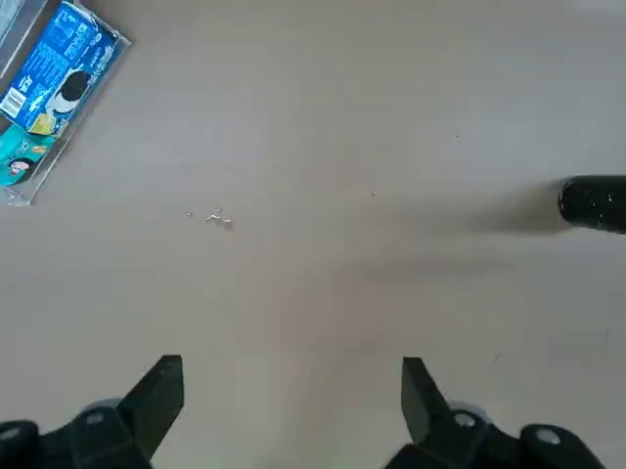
Query: depth of the spot at pixel (28, 381)
(in centimeters) Just the number.
Result: 66.4
Query: Which lies at a shorter distance from the camera: the spot at pixel (564, 438) or the spot at pixel (452, 45)?
Result: spot at pixel (564, 438)
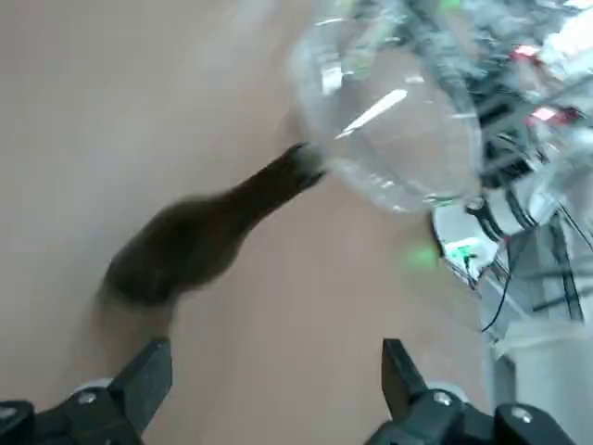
Query: depth of the spot at pixel (273, 100)
(in centimeters) Just the number.
Result: 69.6
Query: Which lies at a shorter distance from the camera: the spot at pixel (146, 67) or the spot at pixel (277, 119)?
Result: spot at pixel (146, 67)
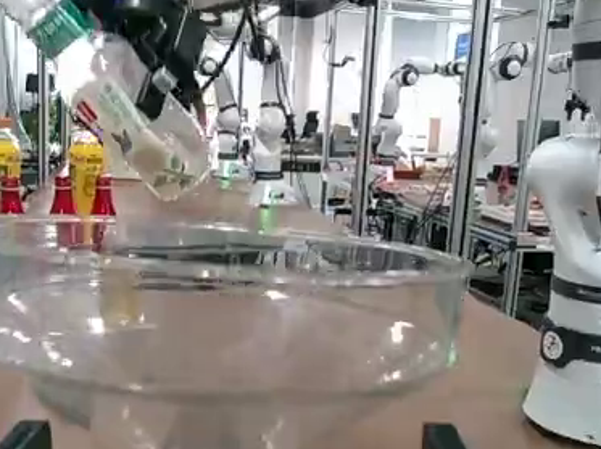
Query: depth of the spot at pixel (252, 292)
(in centimeters) Just the number.
Result: 10.9
Query: Which lies at a shorter distance from the camera: the spot at pixel (460, 387) or the spot at pixel (97, 2)?
Result: spot at pixel (97, 2)
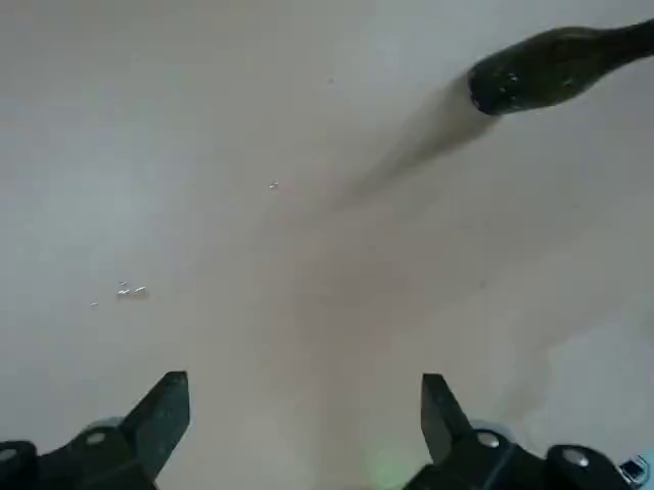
Query: depth of the spot at pixel (439, 95)
(in centimeters) Just the number.
Result: 57.3
Query: Which lies at a shorter distance from the camera: the spot at pixel (523, 398) or the spot at pixel (302, 170)?
Result: spot at pixel (302, 170)
